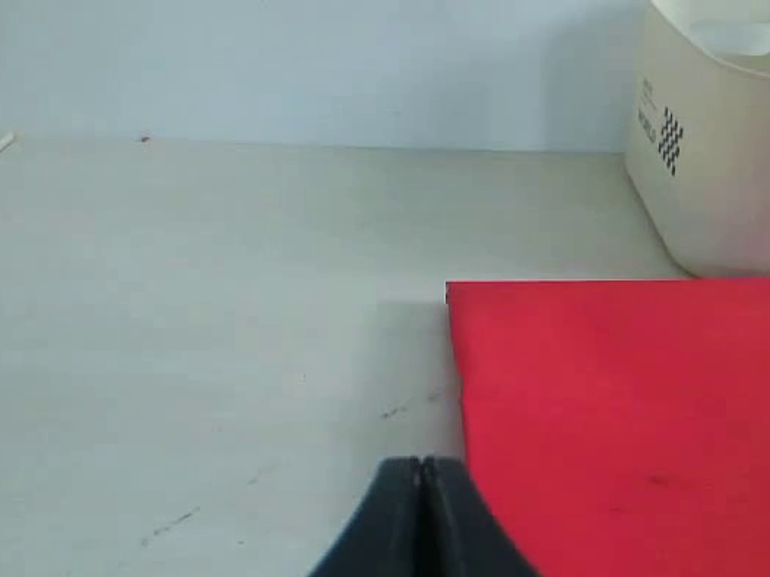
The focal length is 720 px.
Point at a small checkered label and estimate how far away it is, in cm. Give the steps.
Pixel: (674, 132)
Edges: (666, 167), (675, 115)
Apparent span = √((675 − 666)² + (167 − 115)²) = 53 px
True span ≈ 3.7 cm
Distance = focal length × true span / apparent span = 720 × 3.7 / 53 = 50.3 cm
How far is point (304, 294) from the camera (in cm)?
46.9
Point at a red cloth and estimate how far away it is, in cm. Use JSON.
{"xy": [664, 459], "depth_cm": 34.4}
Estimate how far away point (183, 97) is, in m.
0.65
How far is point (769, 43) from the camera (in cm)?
62.5
